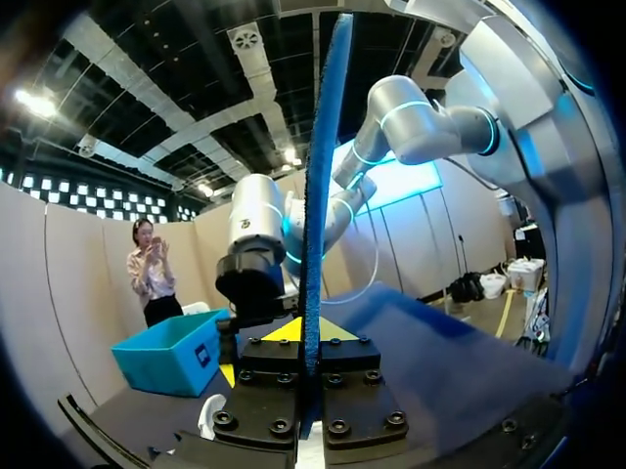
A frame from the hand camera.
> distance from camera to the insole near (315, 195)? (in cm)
6.9
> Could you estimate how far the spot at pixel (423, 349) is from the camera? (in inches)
13.4
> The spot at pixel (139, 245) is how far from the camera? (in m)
1.209
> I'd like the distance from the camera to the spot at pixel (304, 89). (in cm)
403.6
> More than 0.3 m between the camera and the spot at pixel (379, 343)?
yep
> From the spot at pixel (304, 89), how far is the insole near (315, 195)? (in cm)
535.9
